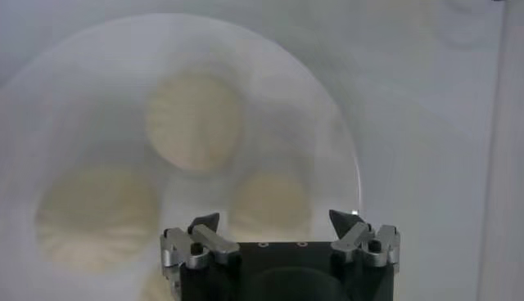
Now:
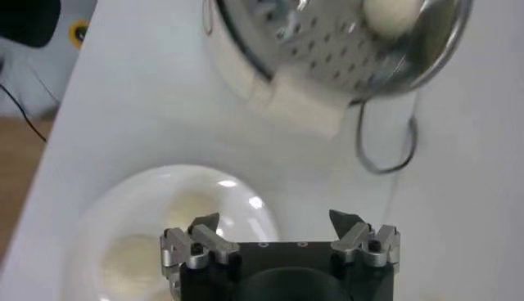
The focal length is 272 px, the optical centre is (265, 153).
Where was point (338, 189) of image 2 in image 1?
[423, 52]
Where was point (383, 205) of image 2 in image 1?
[492, 72]
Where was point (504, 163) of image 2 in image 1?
out of view
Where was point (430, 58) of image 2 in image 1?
out of view
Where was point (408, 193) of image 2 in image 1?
out of view
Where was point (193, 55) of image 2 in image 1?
out of view
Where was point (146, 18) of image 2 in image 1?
out of view
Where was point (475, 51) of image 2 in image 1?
out of view
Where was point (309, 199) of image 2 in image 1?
[382, 71]
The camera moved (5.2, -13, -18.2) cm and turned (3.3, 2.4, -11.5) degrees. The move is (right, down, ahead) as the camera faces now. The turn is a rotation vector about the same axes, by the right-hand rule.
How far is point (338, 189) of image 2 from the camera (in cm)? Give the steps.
Match in image 1: (423, 52)
Lens distortion: small
Without the rotation = (423, 52) rotated by (-3.3, -2.4, 11.5) degrees = (420, 102)
Parallax in y = 102 − 189 = -87 px
Pixels from centre = 102 − 153 = -51 px
Depth = (focal length × move down − pixels from centre × move ahead) ÷ parallax = (272 × (-13) − (-51) × (-18.2)) ÷ (-87) = (-3536 − 928.2) ÷ (-87) = -4464.2 ÷ (-87) = 51.3 cm
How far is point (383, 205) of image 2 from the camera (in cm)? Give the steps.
Match in image 1: (492, 72)
Lens distortion: small
Without the rotation = (492, 72) rotated by (-3.3, -2.4, 11.5) degrees = (481, 135)
Parallax in x = 481 − 383 = 98 px
Pixels from centre = 481 − 265 = 216 px
Depth = (focal length × move right − pixels from centre × move ahead) ÷ parallax = (272 × 5.2 − 216 × (-18.2)) ÷ 98 = (1414.4 − (-3931.2)) ÷ 98 = 5345.6 ÷ 98 = 54.5 cm
